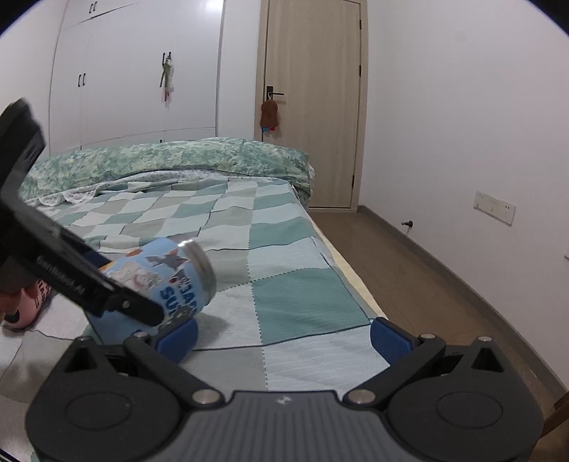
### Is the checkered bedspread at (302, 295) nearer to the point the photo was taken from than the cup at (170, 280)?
no

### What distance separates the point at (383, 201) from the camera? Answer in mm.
1906

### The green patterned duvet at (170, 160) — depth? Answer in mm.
856

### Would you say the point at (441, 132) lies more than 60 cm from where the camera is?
yes

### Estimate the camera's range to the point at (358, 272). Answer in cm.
139.4

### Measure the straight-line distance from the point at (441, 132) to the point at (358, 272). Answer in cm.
93.9

